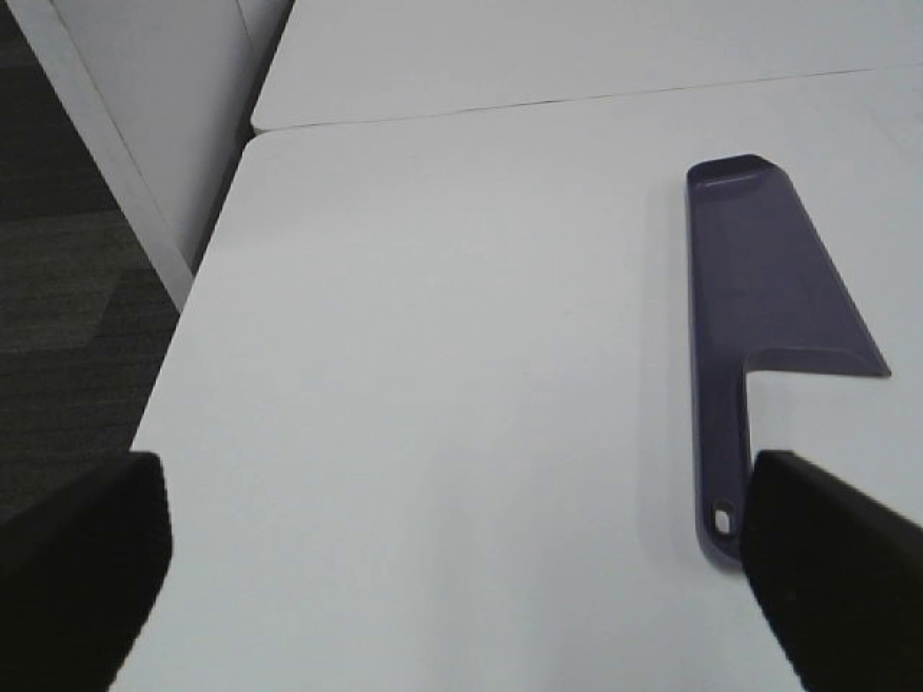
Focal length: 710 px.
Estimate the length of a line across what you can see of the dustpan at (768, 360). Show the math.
True size ≈ 11.5 cm
Opposite edges: (691, 363), (883, 357)
Size in pixels = √((883 - 691)² + (363 - 357)²) = 192 px
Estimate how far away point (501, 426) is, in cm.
44.1
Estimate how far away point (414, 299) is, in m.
0.523
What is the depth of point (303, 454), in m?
0.443
